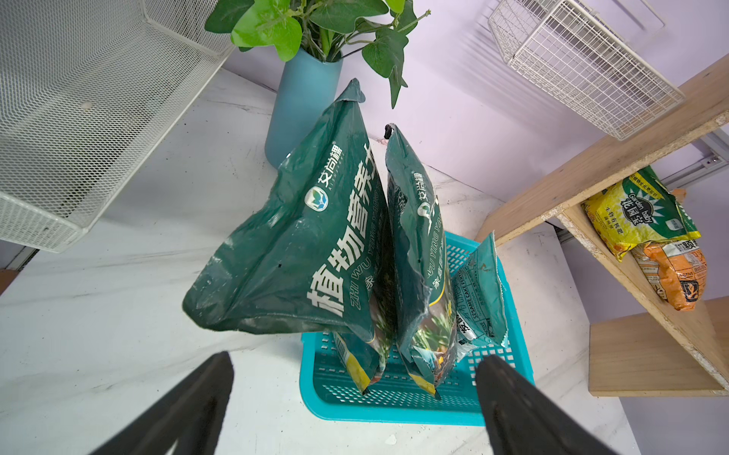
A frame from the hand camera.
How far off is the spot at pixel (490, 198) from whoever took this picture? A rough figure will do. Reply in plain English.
It's about 78 cm away.
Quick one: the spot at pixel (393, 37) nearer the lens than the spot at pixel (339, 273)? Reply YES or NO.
NO
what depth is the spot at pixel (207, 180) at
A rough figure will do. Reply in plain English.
I'd say 42 cm.
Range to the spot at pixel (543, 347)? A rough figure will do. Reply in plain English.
Its depth is about 58 cm.
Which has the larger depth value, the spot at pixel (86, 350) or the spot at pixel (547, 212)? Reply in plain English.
My answer is the spot at pixel (547, 212).
